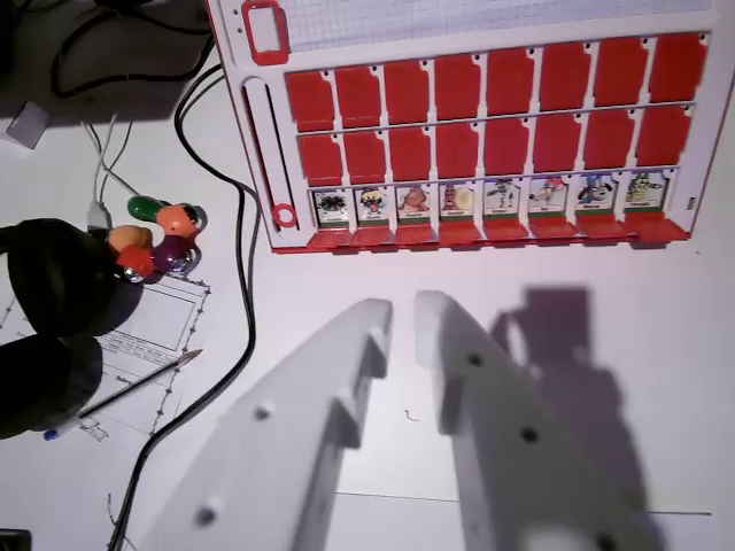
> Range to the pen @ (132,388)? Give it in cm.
31 centimeters
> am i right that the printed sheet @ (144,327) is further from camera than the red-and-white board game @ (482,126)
yep
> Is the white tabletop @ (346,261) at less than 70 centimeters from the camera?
yep
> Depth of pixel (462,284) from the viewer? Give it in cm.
30 centimeters
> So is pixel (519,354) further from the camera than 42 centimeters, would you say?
nope
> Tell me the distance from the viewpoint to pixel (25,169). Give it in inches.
16 inches
